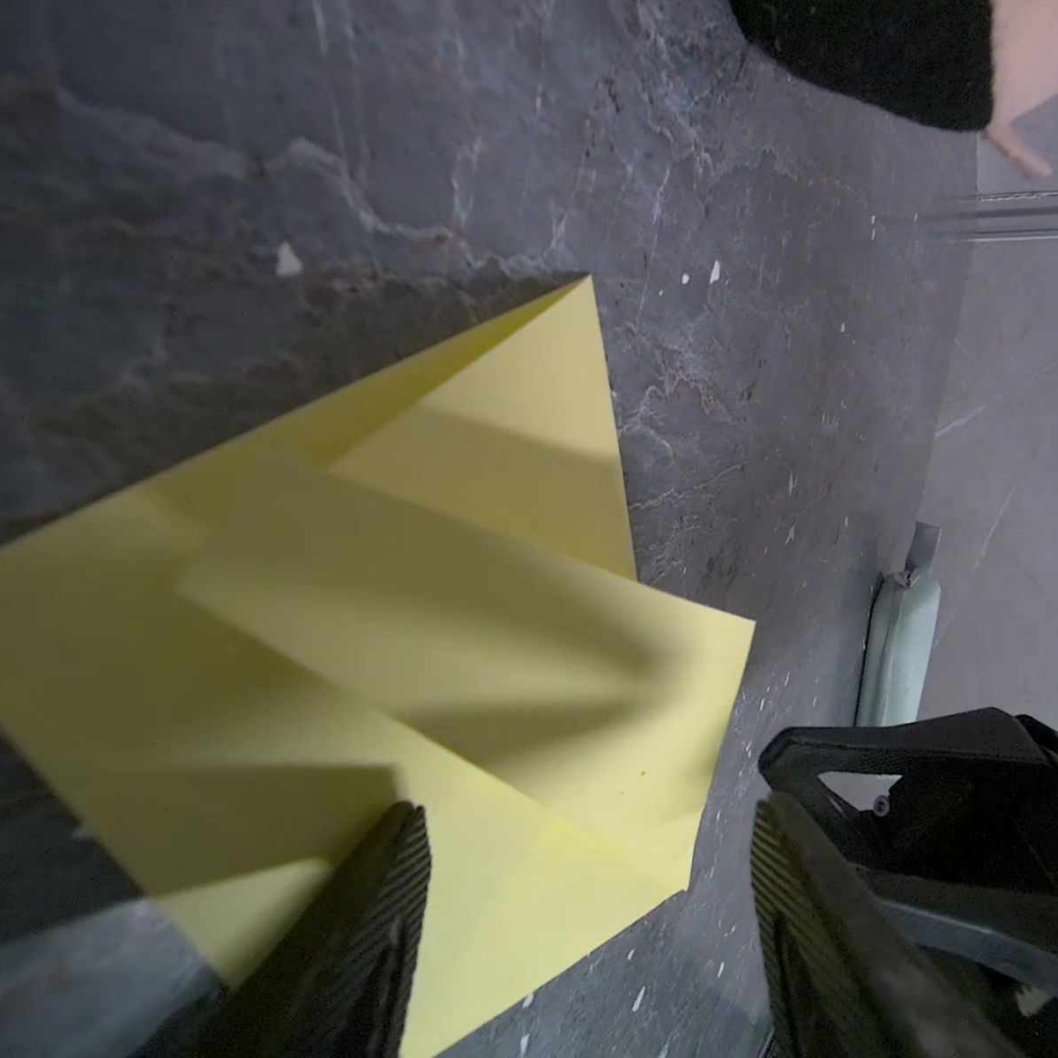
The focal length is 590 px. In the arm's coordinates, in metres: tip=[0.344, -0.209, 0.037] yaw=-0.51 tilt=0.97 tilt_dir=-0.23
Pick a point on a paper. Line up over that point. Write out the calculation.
Paper: at (361, 597)
Going straight down, the gripper lands at: (483, 784)
Error right in the image ≈ -0.020 m
Error up in the image ≈ 0.040 m
Image right, in the arm's axes = (cos(yaw), sin(yaw)) = (cos(-0.51), sin(-0.51)) = (0.873, -0.488)
Image up, in the arm's axes = (-sin(yaw), cos(yaw)) = (0.488, 0.873)
Move = error right · image right + error up · image up = -0.020 · (0.873, -0.488) + 0.040 · (0.488, 0.873) = (0.002, 0.045) m
Goal = tip + move = (0.344, -0.209) + (0.002, 0.045) = (0.346, -0.164) m
Length of the move = √(0.002² + 0.045²) = 0.045 m
Lined up to begin with (within 0.02 m)? 0.045 ≥ 0.02, so no
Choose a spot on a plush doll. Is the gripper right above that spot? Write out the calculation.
Plush doll: at (961, 63)
Going straight down, the gripper lands at: (483, 784)
Error right in the image ≈ 0.079 m
Error up in the image ≈ 0.120 m
Image right, in the arm's axes = (cos(yaw), sin(yaw)) = (cos(-0.51), sin(-0.51)) = (0.873, -0.488)
Image up, in the arm's axes = (-sin(yaw), cos(yaw)) = (0.488, 0.873)
Move = error right · image right + error up · image up = 0.079 · (0.873, -0.488) + 0.120 · (0.488, 0.873) = (0.128, 0.066) m
Goal = tip + move = (0.344, -0.209) + (0.128, 0.066) = (0.472, -0.143) m
Length of the move = √(0.128² + 0.066²) = 0.144 m
Lined up (within 0.02 m)? 0.144 ≥ 0.02, so no
